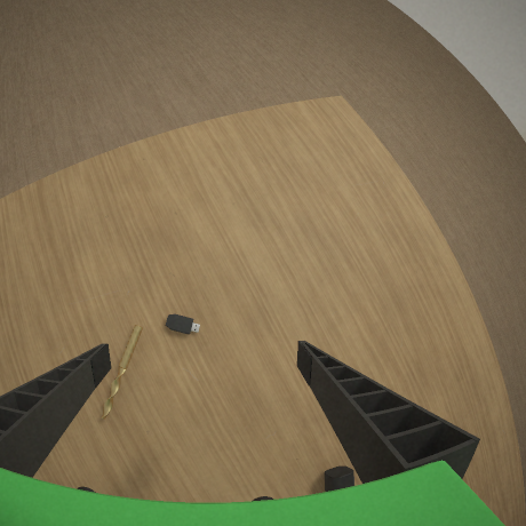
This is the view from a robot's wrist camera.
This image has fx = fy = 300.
sideways and up-down gripper shift to the plug at (339, 478) (centimeters) = 12.1 to the right / 15.7 down
Up or down in image to aim the fingers at the drill bit = down
fingertip plane to the spot at pixel (258, 327) (centimeters) = 12.8
hand-cam up/down offset from the tool axis to the spot at pixel (270, 270) (centimeters) = 2.8 up
the drill bit depth along approach from the gripper tips (centimeters) = 9.1
